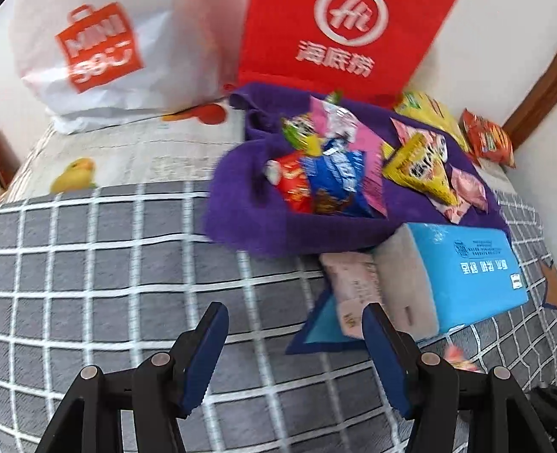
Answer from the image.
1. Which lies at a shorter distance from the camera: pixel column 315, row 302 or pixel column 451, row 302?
pixel column 451, row 302
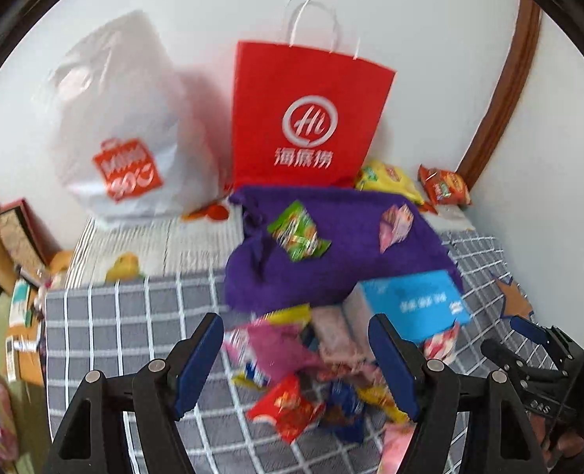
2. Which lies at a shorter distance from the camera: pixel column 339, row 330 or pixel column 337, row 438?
pixel column 337, row 438
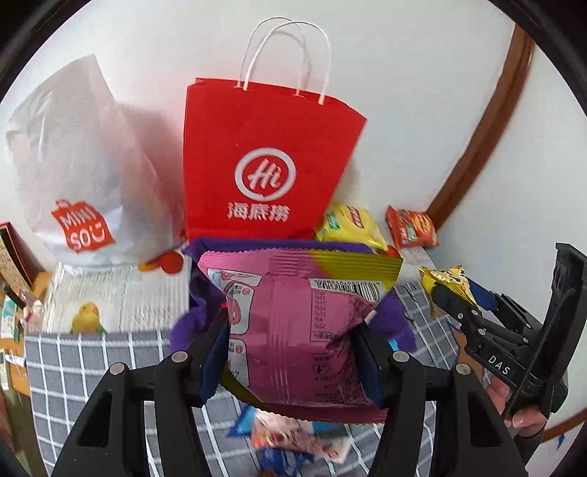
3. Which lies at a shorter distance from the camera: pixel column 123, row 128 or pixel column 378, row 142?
pixel column 123, row 128
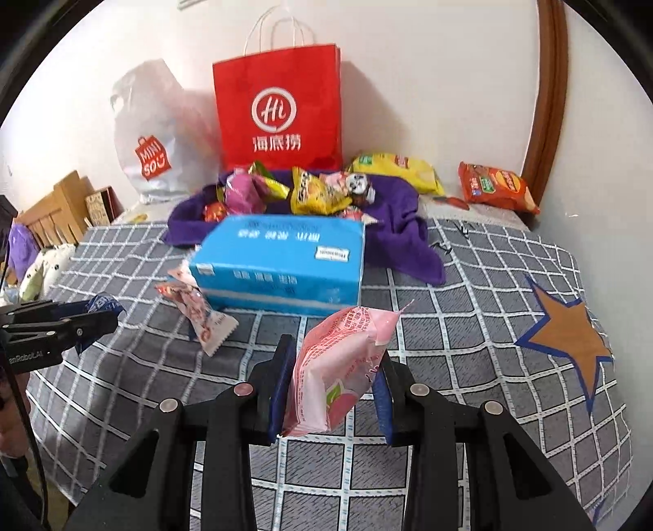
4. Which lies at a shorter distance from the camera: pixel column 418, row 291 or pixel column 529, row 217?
pixel column 418, row 291
